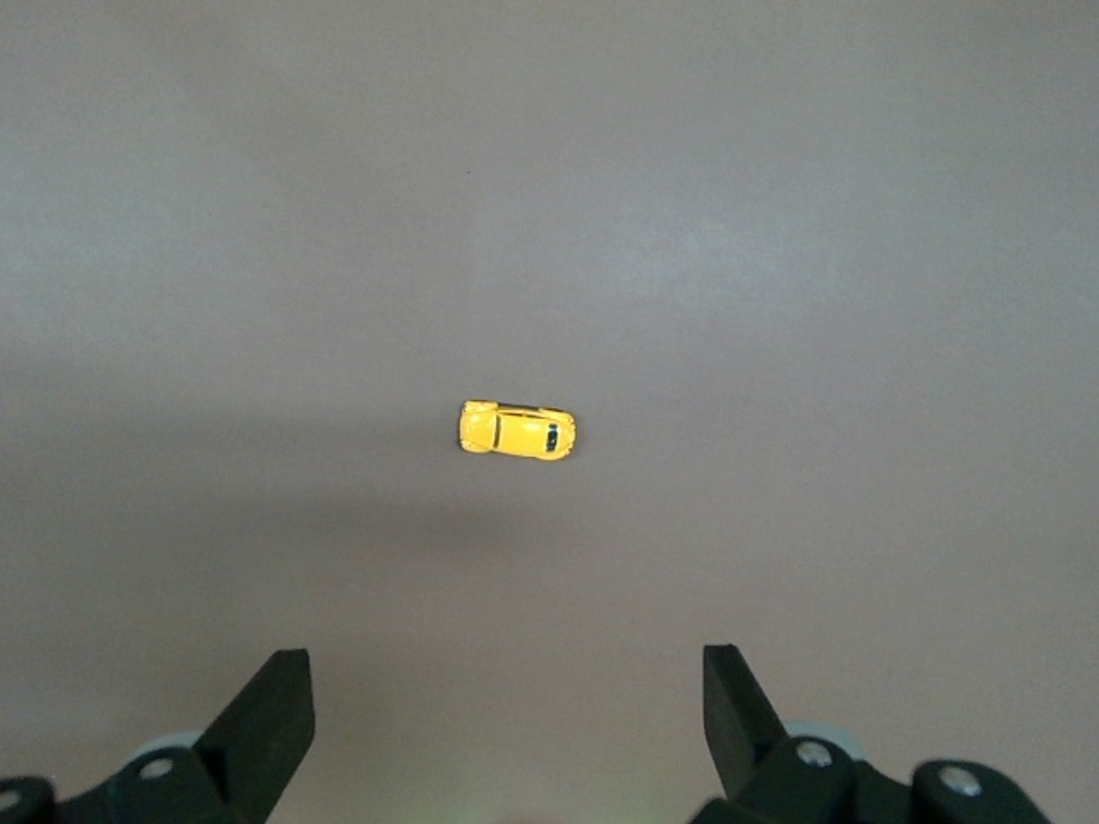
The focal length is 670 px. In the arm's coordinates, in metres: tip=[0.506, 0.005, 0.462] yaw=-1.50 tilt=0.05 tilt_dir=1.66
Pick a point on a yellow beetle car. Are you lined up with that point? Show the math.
Yellow beetle car: pixel (540, 433)
Spot straight below the gripper: (560, 424)
Offset right in the picture ≈ -0.019 m
Offset up in the picture ≈ -0.007 m
Picture right, in the arm's axes = (cos(yaw), sin(yaw)) = (cos(-1.50), sin(-1.50)) = (0.071, -0.997)
Picture up, in the arm's axes = (-sin(yaw), cos(yaw)) = (0.997, 0.071)
Move = offset right · picture right + offset up · picture up = -0.019 · (0.071, -0.997) + (-0.007) · (0.997, 0.071) = (-0.008, 0.018) m
Goal = tip + move = (0.506, 0.005) + (-0.008, 0.018) = (0.498, 0.023) m
Distance to move = √((-0.008)² + 0.018²) = 0.01970 m
Lined up (within 0.02 m)? 0.01970 < 0.02, so yes
